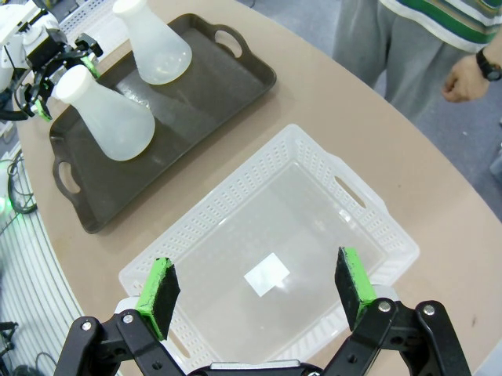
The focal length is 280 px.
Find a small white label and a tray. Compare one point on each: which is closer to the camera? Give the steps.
Small white label: pixel (269, 273), depth ≈ 36.3 cm
Tray: pixel (222, 82), depth ≈ 45.6 cm
Comparison: 36.3 < 45.6
Answer: small white label
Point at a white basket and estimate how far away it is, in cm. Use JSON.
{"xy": [292, 157], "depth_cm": 38.9}
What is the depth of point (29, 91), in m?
0.314
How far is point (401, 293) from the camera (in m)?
0.327
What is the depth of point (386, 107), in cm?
40.1
